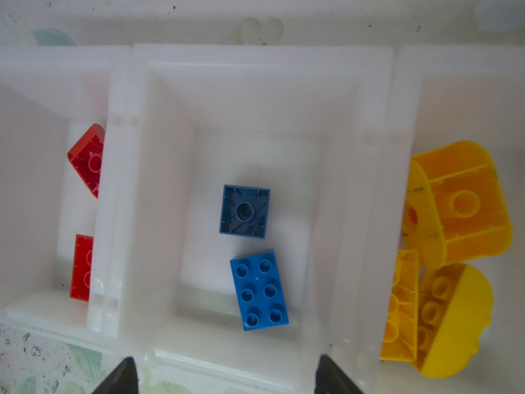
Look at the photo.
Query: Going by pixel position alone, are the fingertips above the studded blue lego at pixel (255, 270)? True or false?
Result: False
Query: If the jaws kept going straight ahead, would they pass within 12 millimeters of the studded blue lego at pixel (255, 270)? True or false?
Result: False
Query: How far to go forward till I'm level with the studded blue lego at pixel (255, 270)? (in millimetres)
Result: 76 millimeters
